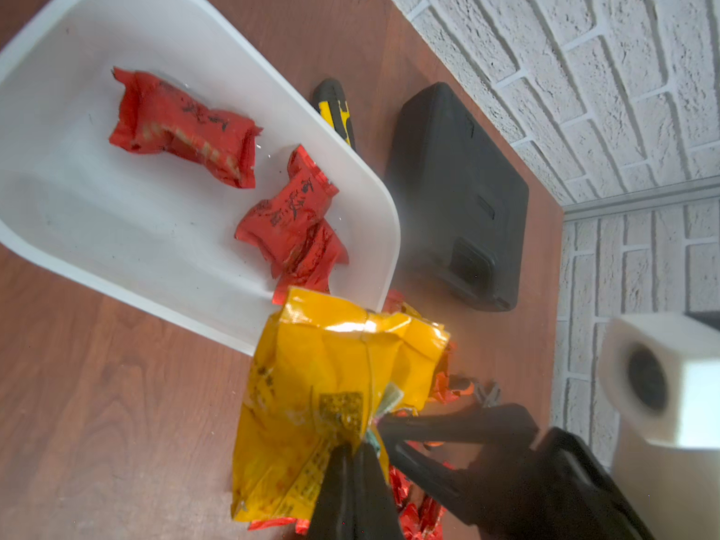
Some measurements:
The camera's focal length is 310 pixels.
Is the yellow tea bag at column 325, row 391 farther from the camera than the spot at column 530, row 329? Nope
Depth reading at the spot at column 441, row 176? A rough figure will do. 33 cm
Work out which of the spot at column 330, row 100 and the spot at column 141, row 444 is closer to the camera. The spot at column 141, row 444
